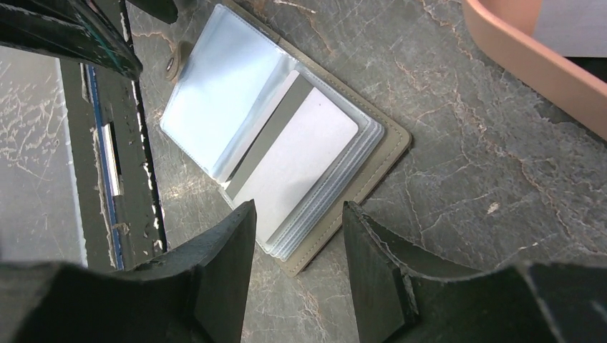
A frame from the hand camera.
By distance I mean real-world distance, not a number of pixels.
Query: How far is pixel column 499, row 31 to pixel column 527, row 63? Tell me briefly.
Result: About 1.6 cm.
Query: What is the distance between the camera and pixel column 486, row 247? Answer in a sentence.
Result: I'd estimate 13.5 cm.
Query: What distance is there between pixel column 89, row 102 and pixel column 552, row 166? Answer in a sentence.
Result: It's about 36.3 cm.
Query: Please identify which of pixel column 527, row 63 and pixel column 552, row 166 is nearest the camera. Answer in a sentence.
Result: Pixel column 527, row 63 is nearer the lens.
Query: Estimate how far from the lens pixel column 454, row 45 is. Answer in a sentence.
Result: It's about 14.3 cm away.
